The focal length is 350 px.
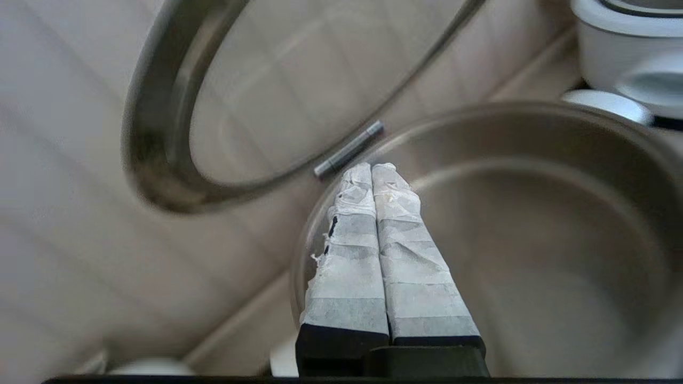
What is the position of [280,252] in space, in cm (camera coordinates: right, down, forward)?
(-8.9, 8.0, 50.2)

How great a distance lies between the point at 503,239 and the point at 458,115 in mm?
149

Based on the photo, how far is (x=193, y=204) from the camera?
421 mm

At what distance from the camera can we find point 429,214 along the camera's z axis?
430 millimetres

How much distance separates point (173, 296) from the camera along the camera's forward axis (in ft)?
1.495

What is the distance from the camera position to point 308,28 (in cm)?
39.1

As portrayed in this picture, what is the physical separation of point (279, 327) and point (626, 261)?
37.3 cm

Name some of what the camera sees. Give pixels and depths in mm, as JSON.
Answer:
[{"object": "hinge pin", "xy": [350, 149], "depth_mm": 460}, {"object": "pot", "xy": [533, 240], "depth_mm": 367}, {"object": "lid", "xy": [176, 160], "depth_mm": 388}]

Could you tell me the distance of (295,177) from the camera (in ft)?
1.577

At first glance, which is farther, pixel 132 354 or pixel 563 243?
pixel 132 354

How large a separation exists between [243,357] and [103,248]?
0.212 meters

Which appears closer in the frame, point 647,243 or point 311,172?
point 647,243

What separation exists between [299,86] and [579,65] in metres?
0.437

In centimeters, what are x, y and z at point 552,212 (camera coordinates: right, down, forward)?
(22.2, 1.6, 36.6)

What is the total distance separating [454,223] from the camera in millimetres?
419

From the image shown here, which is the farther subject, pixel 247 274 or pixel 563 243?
pixel 247 274

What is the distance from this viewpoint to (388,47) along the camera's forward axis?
1.494ft

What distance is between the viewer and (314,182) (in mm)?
481
